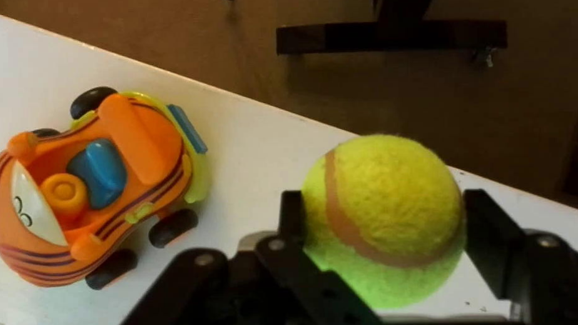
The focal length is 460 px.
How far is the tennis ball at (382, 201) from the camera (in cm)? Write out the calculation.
True span ≈ 6.0 cm
Endpoints: (377, 134), (390, 308)
Span in pixels = √((390 - 377)² + (308 - 134)²) = 174 px
Distance = focal length · true span / span in pixels = 460 · 6.0 / 174 = 15.9 cm
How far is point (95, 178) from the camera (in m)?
0.234
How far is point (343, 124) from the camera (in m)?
1.366
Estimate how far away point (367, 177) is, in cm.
15.1
